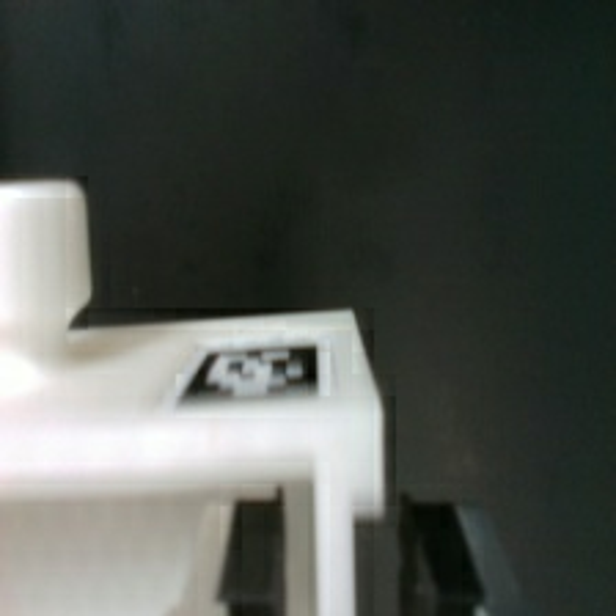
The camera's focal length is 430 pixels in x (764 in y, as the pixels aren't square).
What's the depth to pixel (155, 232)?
About 13.0 centimetres.
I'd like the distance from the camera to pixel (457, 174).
About 12.5 centimetres.
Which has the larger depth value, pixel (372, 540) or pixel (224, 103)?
Pixel (372, 540).
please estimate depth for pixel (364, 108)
About 12.3 centimetres.
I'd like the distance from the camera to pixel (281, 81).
About 12.2 centimetres.
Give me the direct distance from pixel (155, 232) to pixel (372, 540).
About 9.0 centimetres.
